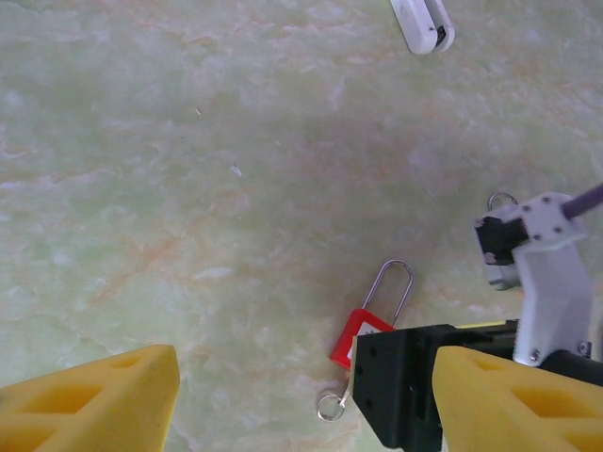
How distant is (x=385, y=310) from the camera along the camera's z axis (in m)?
0.313

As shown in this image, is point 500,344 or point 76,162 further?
point 76,162

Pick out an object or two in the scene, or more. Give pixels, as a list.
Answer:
- padlock [363,331]
- key ring [330,407]

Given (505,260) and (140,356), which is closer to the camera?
(140,356)

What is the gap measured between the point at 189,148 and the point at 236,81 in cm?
7.8

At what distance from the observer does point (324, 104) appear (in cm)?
34.9

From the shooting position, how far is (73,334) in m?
0.255

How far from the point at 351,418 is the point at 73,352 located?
20.8cm

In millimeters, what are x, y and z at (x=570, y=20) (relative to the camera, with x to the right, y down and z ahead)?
(341, -261, 466)

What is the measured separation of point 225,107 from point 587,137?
0.407 m

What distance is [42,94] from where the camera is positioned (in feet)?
0.952

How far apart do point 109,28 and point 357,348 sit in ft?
1.081

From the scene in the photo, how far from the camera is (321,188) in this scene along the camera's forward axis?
327 mm

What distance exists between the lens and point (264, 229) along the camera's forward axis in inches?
12.04

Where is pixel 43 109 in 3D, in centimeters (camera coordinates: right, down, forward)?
(-20.2, -9.1, 28.8)

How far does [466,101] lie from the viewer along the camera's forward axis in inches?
15.44

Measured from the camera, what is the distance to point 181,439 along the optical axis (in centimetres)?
25.5

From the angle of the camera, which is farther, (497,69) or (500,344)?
(497,69)
